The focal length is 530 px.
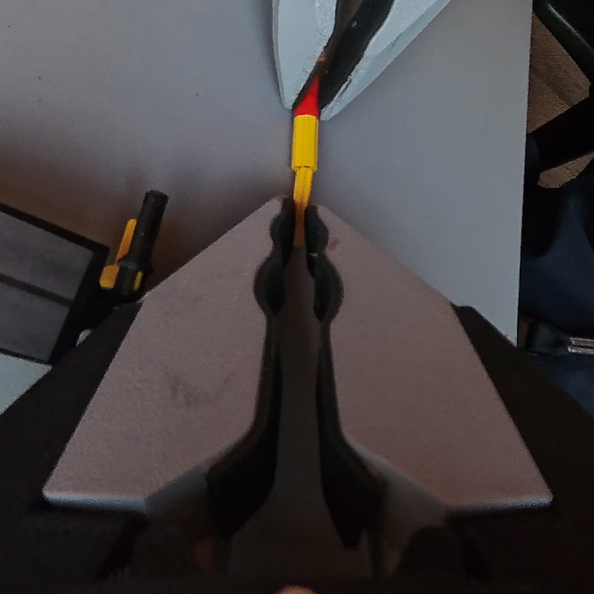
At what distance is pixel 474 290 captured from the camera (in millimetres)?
203

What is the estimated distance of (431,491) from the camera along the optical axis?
67 millimetres

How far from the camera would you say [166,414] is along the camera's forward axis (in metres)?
0.077

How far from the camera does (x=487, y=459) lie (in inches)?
2.79

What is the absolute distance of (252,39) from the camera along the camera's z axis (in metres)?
0.151
